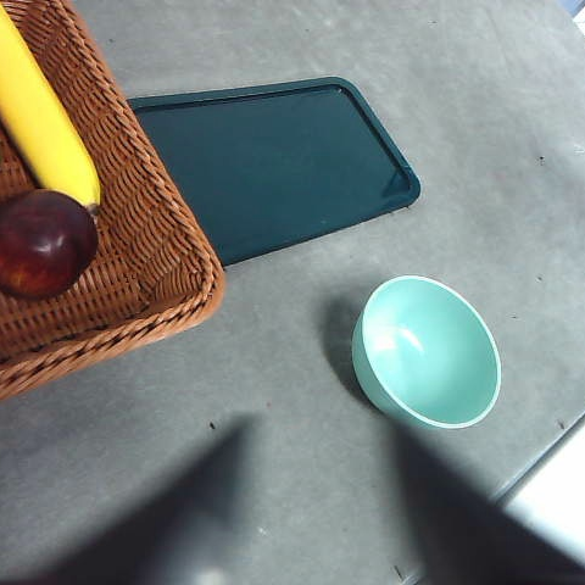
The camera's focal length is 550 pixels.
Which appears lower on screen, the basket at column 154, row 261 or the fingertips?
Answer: the fingertips
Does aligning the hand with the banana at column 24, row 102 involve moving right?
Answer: no
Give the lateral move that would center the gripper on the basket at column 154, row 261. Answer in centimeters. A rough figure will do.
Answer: left: 11 centimetres
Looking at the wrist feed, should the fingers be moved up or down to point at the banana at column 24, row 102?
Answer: up
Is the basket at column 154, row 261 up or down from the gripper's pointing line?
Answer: down
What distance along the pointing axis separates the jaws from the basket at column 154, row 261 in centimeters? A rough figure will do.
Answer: 25 centimetres
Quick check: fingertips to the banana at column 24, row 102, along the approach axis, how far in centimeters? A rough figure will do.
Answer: 28 centimetres
